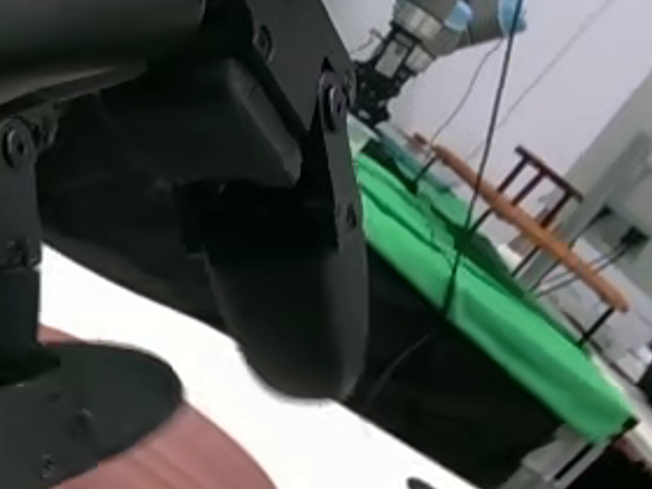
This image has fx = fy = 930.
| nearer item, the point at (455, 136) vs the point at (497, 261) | The point at (497, 261). |
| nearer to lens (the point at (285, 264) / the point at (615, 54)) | The point at (285, 264). |
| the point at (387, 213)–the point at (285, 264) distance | 0.996 m. |
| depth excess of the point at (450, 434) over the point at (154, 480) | 0.898 m. |
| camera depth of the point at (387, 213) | 1.128 m. |
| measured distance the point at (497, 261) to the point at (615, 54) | 1.012 m. |
